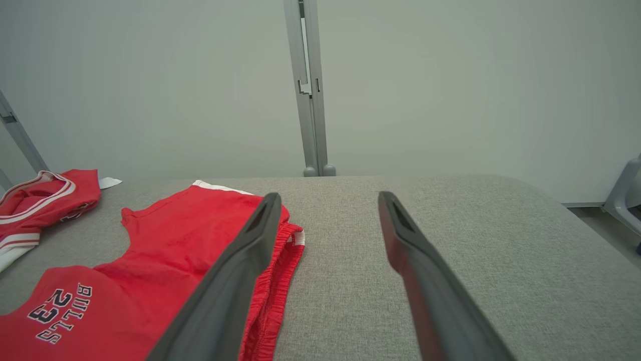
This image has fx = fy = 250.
> Tell me the distance from the camera to the spot at (x=168, y=51). Reply in plain English.
58.8 centimeters or so.
> Is the spot at (x=183, y=132) further back in the scene than the spot at (x=335, y=29)?
Yep.
> distance from camera to the spot at (x=195, y=46)? Reply in plain English.
I'd say 58.2 centimeters.
